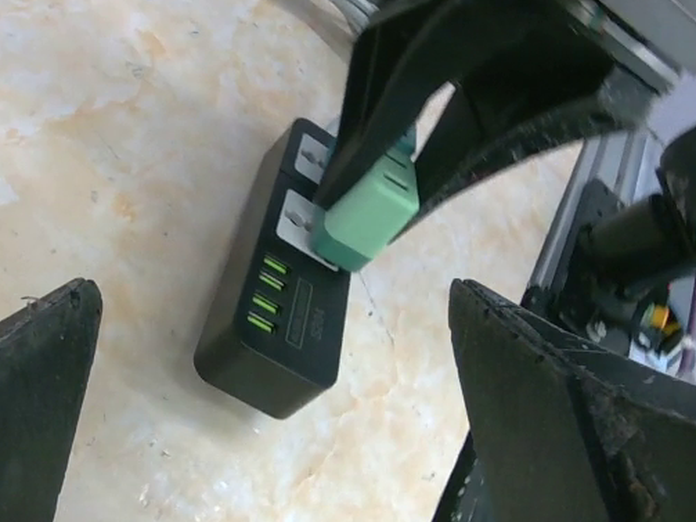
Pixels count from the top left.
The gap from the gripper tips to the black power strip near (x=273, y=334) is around 0.081 m.
